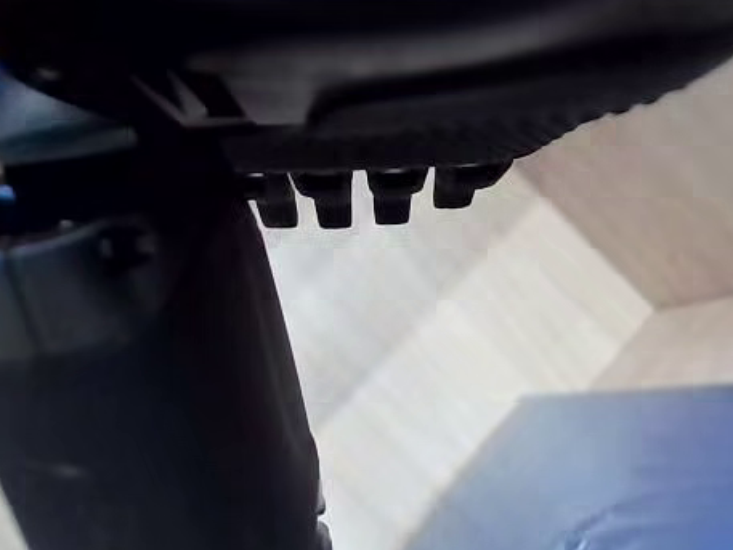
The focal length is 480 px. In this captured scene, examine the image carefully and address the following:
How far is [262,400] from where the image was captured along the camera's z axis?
61 millimetres

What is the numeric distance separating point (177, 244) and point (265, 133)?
19 millimetres

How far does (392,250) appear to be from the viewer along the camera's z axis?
0.342 m

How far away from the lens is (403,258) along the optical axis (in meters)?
0.344

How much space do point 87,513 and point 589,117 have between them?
3.02 inches

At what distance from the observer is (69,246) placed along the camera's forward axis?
0.149ft

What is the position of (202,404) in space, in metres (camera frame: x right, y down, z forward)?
(-0.019, 0.015, 0.054)

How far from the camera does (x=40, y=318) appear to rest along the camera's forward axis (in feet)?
0.148

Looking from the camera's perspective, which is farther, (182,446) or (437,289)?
(437,289)

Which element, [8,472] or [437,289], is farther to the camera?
[437,289]

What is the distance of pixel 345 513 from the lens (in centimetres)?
30.9

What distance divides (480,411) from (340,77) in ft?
1.058

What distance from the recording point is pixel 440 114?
58 millimetres

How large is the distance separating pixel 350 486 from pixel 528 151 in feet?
0.924

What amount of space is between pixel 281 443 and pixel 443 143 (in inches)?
1.83

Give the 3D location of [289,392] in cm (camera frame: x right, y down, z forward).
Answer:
(-1.2, 1.8, 7.2)

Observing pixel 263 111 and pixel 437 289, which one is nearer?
pixel 263 111

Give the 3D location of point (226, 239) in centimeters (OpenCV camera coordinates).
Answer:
(-1.6, -0.4, 5.6)

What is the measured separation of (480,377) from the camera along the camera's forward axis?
34.5cm

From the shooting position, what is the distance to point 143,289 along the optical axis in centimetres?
4.9

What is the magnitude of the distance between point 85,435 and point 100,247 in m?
0.020
